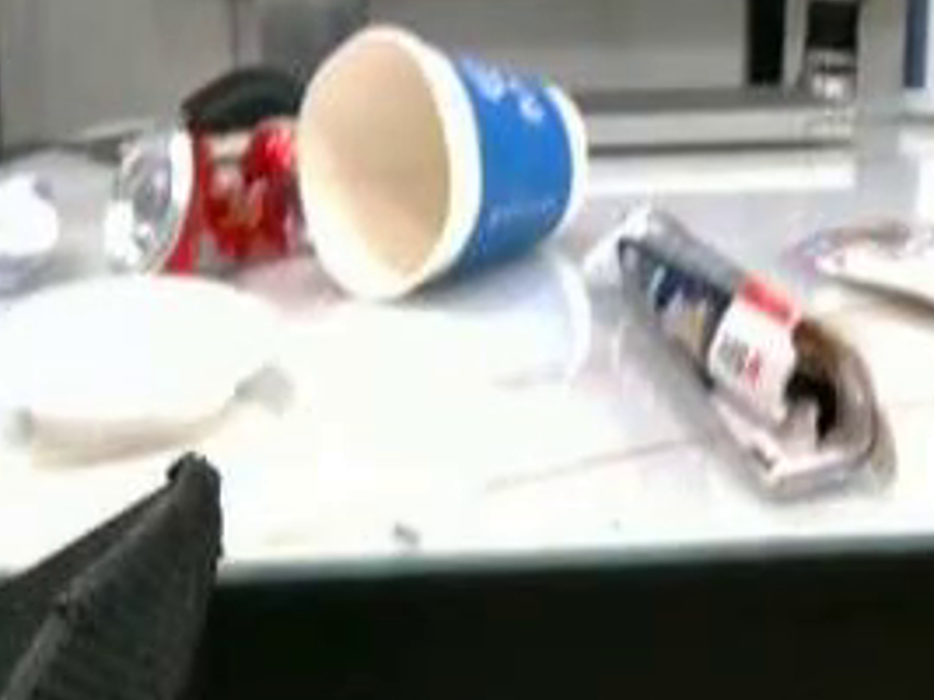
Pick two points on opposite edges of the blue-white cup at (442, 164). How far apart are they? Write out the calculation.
True size ≈ 13.3 cm
Endpoints: (299, 164), (585, 164)
Size in the image = 585 − 299 = 286 px
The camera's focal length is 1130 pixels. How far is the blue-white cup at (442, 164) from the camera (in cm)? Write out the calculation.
Distance from the camera = focal length × true size ÷ size in the image = 1130 × 13.3 ÷ 286 = 52.5 cm
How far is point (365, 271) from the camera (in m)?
0.49
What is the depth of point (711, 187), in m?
0.65
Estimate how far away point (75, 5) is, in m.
2.57
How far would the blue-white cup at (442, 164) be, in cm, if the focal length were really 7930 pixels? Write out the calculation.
Distance from the camera = focal length × true size ÷ size in the image = 7930 × 13.3 ÷ 286 = 368.8 cm
